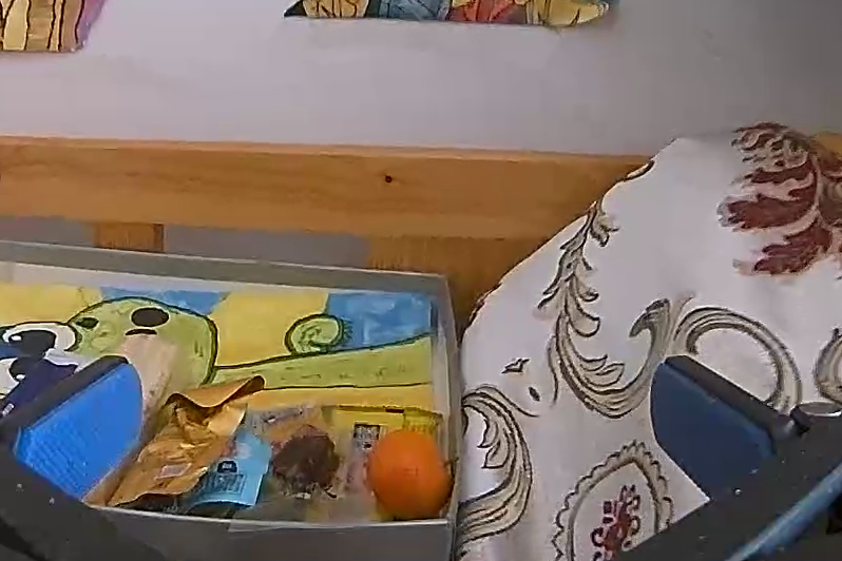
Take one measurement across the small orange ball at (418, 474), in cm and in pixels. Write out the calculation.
Real size: about 3.3 cm
Edges: (367, 474), (451, 474)
Apparent size = 451 - 367 = 84 px
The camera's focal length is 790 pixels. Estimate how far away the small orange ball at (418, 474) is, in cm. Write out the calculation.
Distance = focal length * real size / apparent size = 790 * 3.3 / 84 = 31.0 cm
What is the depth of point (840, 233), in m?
0.30
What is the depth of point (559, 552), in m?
0.28
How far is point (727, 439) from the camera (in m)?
0.10
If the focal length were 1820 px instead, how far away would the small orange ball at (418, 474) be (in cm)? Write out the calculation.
Distance = focal length * real size / apparent size = 1820 * 3.3 / 84 = 71.5 cm
